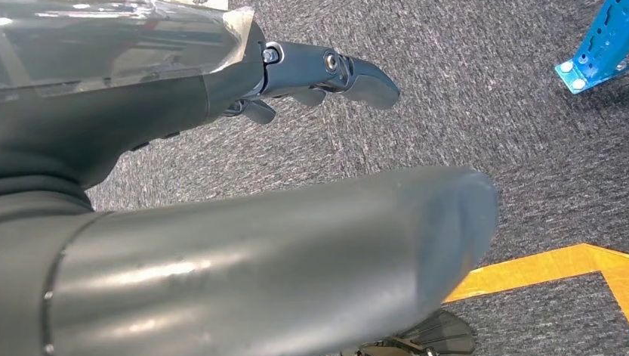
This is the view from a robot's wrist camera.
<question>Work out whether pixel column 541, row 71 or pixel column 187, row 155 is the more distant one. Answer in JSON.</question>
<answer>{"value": "pixel column 187, row 155"}</answer>
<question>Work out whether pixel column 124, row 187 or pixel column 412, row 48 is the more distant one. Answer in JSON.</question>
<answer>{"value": "pixel column 124, row 187"}</answer>
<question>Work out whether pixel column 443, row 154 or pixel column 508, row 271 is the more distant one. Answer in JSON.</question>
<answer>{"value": "pixel column 443, row 154"}</answer>
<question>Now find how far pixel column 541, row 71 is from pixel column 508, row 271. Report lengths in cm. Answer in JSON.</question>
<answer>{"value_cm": 30.8}</answer>
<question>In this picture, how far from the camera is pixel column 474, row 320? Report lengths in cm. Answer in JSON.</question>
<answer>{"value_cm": 45.6}</answer>
